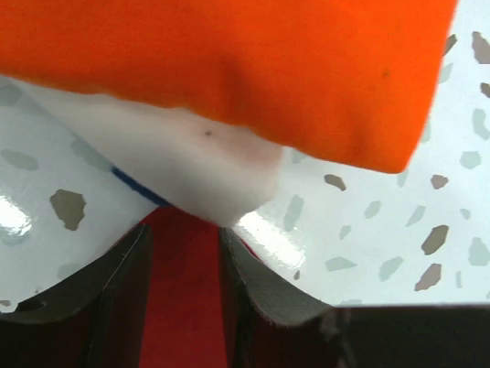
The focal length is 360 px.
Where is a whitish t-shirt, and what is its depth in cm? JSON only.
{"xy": [189, 154], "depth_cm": 10.8}
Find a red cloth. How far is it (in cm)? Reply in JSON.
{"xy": [179, 319], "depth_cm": 18.0}
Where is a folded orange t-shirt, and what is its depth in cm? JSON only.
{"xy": [179, 35], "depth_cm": 7.7}
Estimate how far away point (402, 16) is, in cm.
9.7
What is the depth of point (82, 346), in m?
0.060
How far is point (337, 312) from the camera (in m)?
0.033
